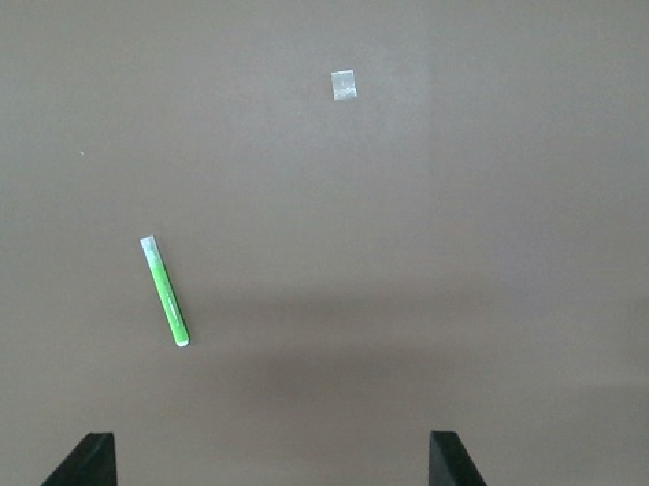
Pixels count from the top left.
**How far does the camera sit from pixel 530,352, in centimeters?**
Depth: 60.6 cm.

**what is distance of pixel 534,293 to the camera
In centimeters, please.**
I'd say 59.6 cm.

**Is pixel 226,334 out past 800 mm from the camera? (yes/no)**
No.

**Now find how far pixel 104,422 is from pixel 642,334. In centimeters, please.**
I'd say 63.2 cm.

